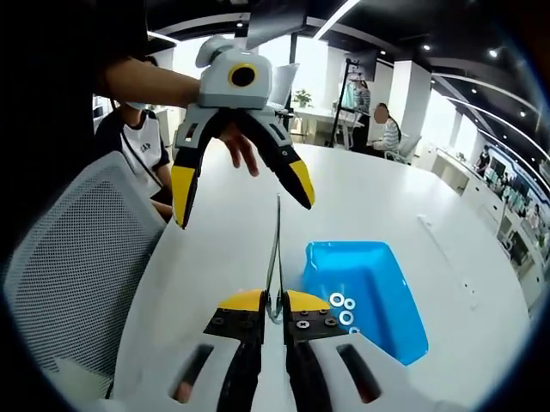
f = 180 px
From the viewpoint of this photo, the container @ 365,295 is 20.4 cm away.
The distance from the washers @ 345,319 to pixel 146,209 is 33.1 cm.
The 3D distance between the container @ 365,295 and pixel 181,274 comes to 24.8 cm.
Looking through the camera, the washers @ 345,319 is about 17.7 cm away.
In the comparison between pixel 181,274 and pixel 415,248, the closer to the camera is pixel 181,274.
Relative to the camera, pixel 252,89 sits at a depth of 15.3 cm.
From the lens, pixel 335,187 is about 43.8 cm away.
